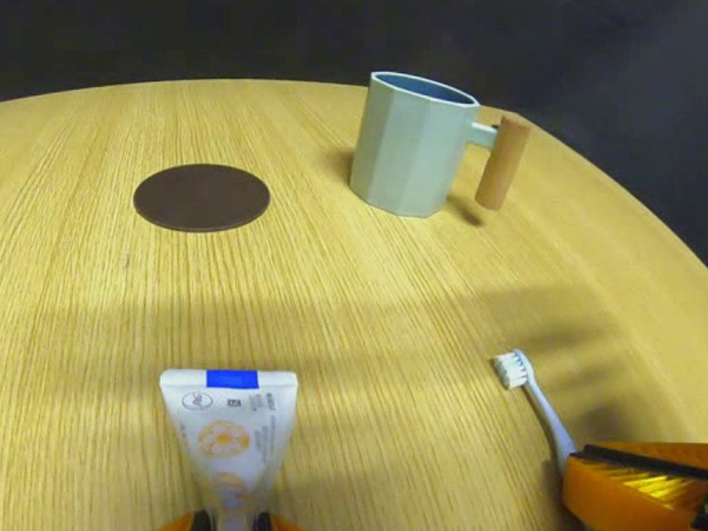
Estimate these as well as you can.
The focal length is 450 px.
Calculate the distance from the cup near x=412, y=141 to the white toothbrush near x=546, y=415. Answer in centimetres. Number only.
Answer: 18.5
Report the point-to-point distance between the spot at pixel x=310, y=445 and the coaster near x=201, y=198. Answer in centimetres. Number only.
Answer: 19.2
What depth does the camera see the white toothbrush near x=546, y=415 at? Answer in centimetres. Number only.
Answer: 18.9
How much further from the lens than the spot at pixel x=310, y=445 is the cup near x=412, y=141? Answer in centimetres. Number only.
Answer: 10.8
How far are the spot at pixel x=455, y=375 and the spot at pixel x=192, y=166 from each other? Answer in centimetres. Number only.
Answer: 24.3
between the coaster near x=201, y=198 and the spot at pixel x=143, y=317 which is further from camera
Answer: coaster near x=201, y=198
